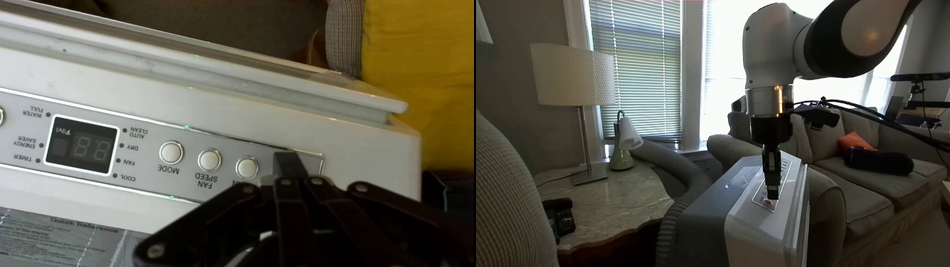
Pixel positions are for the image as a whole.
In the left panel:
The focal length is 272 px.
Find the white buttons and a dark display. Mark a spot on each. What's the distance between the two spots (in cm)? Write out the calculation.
White buttons: at (209, 160), depth ~ 18.5 cm
Dark display: at (81, 144), depth ~ 17.9 cm
Gap in the image plane ~ 8.4 cm
Depth gap = 18.5 - 17.9 = 0.6 cm
Total distance = sqrt(gap in the image plane**2 + depth gap**2) = sqrt(8.4**2 + 0.6**2) = 8.4 cm
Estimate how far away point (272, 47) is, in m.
0.978
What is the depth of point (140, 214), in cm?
18.4
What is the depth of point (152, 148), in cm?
18.3
